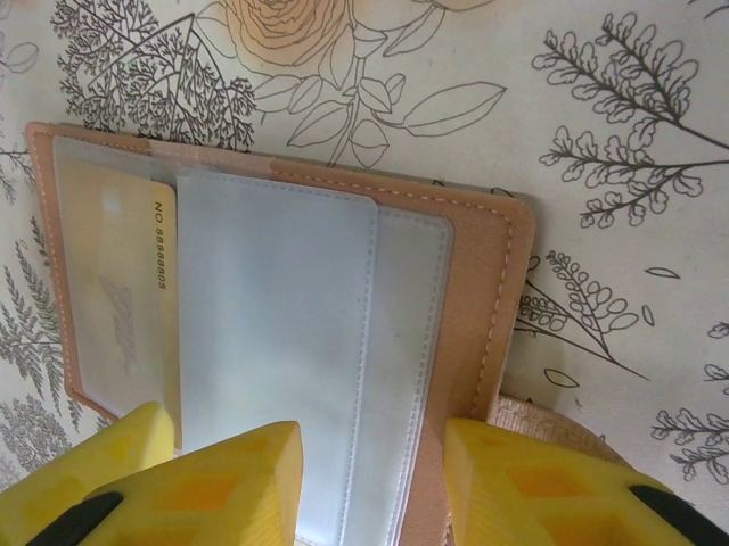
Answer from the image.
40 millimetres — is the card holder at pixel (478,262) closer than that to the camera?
no
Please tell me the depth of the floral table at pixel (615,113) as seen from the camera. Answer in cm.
around 7.4 centimetres
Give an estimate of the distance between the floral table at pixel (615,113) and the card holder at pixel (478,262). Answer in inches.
around 1.3 inches
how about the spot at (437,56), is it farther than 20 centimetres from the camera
no
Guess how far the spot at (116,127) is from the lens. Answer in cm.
around 13.3 centimetres
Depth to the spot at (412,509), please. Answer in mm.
around 105 millimetres
